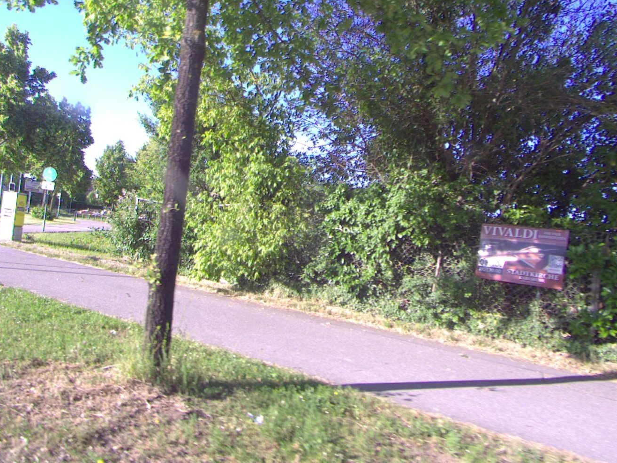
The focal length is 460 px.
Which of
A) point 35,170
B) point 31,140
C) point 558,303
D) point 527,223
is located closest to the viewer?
point 558,303

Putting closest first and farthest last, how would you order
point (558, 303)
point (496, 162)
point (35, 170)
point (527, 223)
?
point (558, 303) → point (527, 223) → point (496, 162) → point (35, 170)

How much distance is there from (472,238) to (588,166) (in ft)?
6.19

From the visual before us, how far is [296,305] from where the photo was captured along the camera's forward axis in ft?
27.5

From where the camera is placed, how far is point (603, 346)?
753 cm

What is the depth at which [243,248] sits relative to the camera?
27.1 ft

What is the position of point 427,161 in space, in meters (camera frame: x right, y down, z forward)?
(2.06, -1.17, 8.23)

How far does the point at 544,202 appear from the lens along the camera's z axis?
25.7 feet

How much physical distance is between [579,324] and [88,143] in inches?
1402

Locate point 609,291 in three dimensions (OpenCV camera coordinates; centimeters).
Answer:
(416, 80, 665)

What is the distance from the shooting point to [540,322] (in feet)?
22.9

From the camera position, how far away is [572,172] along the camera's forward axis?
27.7ft

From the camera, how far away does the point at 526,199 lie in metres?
7.85

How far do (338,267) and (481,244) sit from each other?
2418 millimetres

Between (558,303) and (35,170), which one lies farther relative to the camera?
(35,170)

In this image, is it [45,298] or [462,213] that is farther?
[462,213]

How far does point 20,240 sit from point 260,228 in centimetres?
965

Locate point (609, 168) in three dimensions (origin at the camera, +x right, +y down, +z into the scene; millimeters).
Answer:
(5084, -1024, 8185)

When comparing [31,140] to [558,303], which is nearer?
[558,303]

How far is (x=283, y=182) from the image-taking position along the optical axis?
8827 millimetres

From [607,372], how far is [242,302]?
551 cm

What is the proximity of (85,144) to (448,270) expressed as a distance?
113 feet

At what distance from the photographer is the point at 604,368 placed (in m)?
6.41
